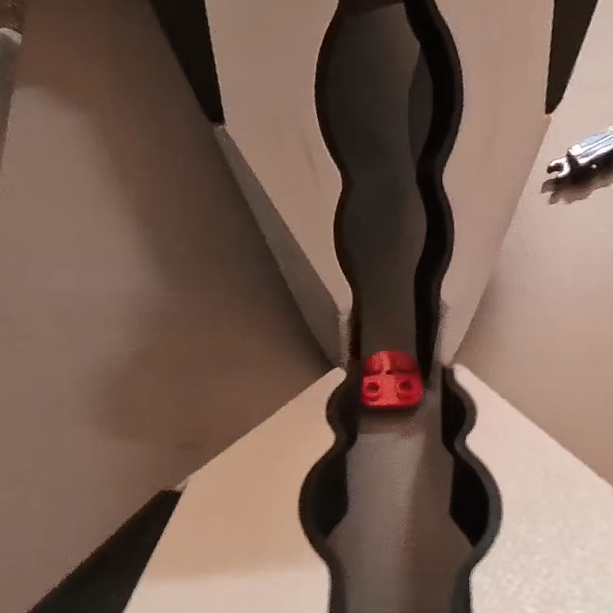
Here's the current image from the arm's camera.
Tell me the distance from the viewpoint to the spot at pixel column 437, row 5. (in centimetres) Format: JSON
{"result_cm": 12.8}
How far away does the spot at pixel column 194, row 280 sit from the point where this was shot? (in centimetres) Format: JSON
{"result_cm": 18.5}
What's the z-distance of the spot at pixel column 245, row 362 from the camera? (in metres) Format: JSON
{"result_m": 0.171}
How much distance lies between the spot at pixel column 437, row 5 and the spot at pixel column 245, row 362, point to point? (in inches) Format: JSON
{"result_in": 3.6}
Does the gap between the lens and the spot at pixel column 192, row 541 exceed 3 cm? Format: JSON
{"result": true}
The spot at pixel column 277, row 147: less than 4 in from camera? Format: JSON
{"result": false}
